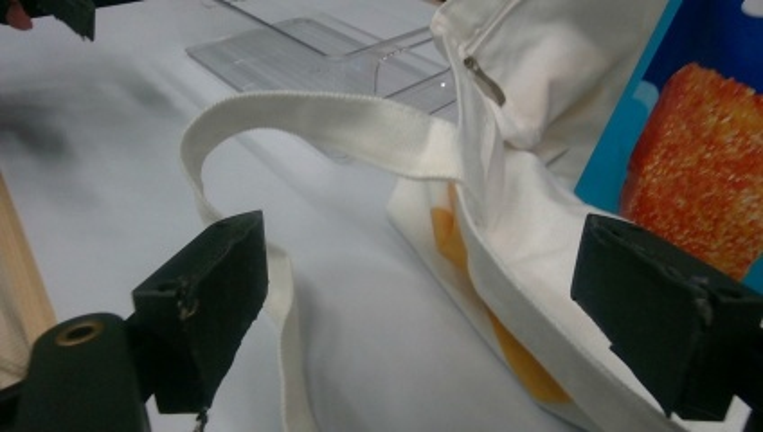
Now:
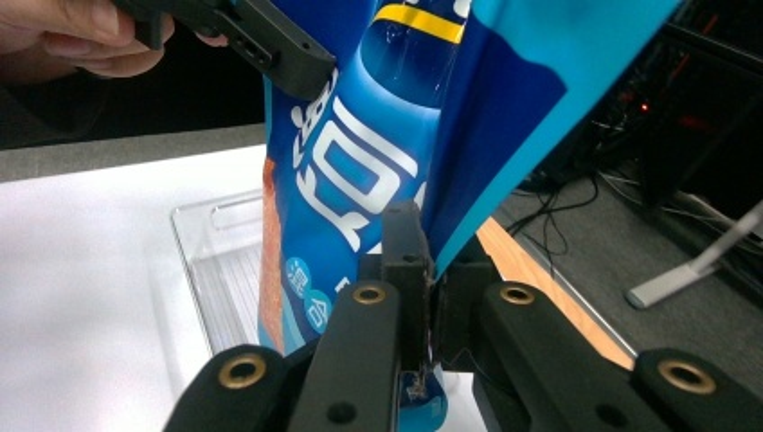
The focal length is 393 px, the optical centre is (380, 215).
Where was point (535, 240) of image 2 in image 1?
hidden
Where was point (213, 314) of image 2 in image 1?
[227, 77]
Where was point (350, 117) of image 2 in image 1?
out of view
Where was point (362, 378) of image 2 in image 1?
on the gripper
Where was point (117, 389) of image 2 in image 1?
[155, 127]
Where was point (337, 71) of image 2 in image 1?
out of view
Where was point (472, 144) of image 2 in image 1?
moved
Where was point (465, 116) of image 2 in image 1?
moved
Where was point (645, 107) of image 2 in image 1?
out of view
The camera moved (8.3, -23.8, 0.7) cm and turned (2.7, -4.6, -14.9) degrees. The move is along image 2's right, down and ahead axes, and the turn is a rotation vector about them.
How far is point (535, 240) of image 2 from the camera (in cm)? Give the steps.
Match in image 1: hidden, so can't triangulate
Estimated depth ≈ 146.4 cm
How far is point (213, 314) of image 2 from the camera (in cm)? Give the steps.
Match in image 1: (227, 77)
Lens distortion: small
With the camera's turn undone = (227, 77) rotated by (-2.7, 4.6, 14.9) degrees = (300, 71)
Shift in y = 71 - 314 = -243 px
Pixels from centre = 71 - 215 = -144 px
Depth = (focal length · move down - pixels from centre · move ahead) / shift = (393 · (-23.8) - (-144) · 0.7) / (-243) = (-9353.4 - (-100.8)) / (-243) = -9252.6 / (-243) = 38.1 cm
